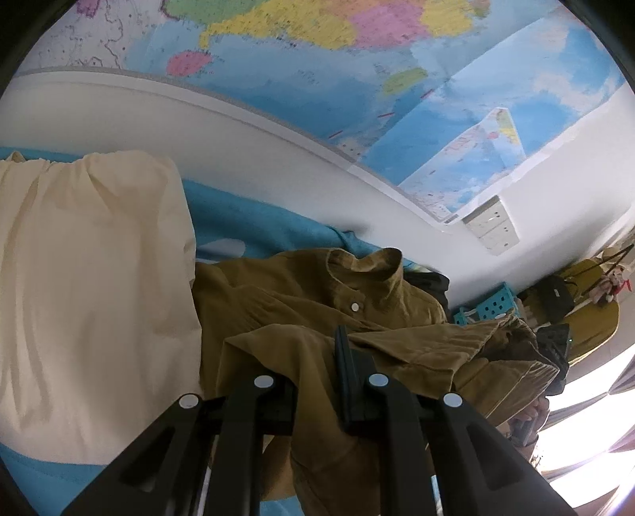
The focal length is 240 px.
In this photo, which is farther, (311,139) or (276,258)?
(276,258)

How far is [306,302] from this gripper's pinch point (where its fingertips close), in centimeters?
9.9

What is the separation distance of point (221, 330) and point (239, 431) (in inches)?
5.30

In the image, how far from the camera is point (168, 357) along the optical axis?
14.1 centimetres

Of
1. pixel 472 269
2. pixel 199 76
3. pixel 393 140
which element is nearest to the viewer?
pixel 199 76

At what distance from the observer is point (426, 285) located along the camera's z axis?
0.485m

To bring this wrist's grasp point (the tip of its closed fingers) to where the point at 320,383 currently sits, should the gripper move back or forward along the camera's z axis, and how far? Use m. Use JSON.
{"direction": "back", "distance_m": 0.046}

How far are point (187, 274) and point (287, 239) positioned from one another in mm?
171

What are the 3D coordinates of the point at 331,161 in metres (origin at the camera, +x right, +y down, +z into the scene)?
(0.015, -0.120, 0.251)

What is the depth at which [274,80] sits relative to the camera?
156mm

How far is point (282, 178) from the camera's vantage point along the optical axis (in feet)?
0.863

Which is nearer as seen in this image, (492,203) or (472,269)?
(492,203)

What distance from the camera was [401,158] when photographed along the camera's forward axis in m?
0.253

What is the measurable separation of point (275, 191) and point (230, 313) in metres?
0.162

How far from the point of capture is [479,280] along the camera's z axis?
0.653 metres

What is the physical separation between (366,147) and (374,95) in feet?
0.210

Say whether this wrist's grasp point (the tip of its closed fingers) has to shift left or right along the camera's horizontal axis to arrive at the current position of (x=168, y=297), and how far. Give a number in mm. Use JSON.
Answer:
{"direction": "left", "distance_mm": 104}

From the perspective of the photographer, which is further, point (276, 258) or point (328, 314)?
point (276, 258)

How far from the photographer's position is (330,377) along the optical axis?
0.091 m

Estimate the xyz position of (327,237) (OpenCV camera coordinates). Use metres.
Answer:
(0.013, -0.046, 0.344)

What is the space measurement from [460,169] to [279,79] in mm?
252

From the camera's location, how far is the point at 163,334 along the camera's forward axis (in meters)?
0.143

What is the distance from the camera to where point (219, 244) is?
0.283 metres

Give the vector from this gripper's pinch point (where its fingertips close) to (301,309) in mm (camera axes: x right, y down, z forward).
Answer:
(-15, 1, 95)

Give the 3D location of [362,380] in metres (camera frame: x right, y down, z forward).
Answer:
(0.017, 0.042, 0.085)

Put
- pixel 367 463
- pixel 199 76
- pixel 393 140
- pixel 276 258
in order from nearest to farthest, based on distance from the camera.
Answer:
pixel 367 463
pixel 199 76
pixel 393 140
pixel 276 258

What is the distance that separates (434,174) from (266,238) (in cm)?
23.6
